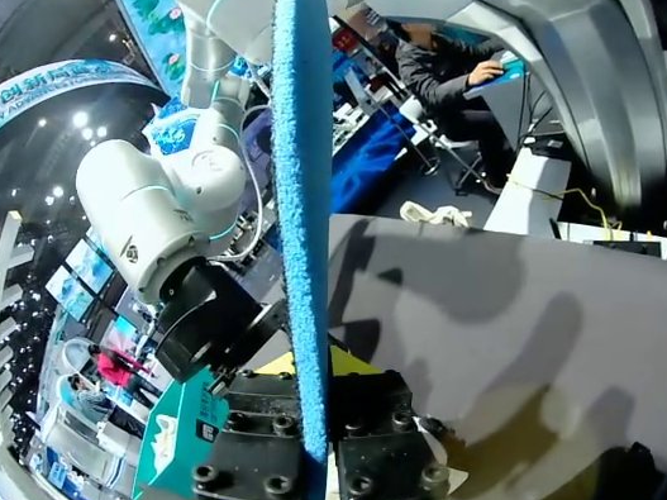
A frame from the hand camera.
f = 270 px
### How far does the camera sit from the point at (476, 331)? Answer in a sentence.
I'd say 27.3 cm.

### How far off is the point at (115, 213) from the point at (362, 319)? Tell me briefly.
About 39.9 cm apart.

### camera to the point at (441, 120) distance pls
Answer in a sentence.
The camera is 123.6 cm from the point at (441, 120).

### Checking: how far is the point at (476, 174) from my camera right now? Tell me briefly.
Looks like 144.7 cm.

### quick q: the point at (115, 213) under 9 cm from the cam?
No

### Estimate how far from the lens the point at (403, 51) is. Tell me briefly.
108.6 cm from the camera.

### Camera-to-point at (362, 319) range? Tell me briefly.
Somewhere near 45.4 cm.

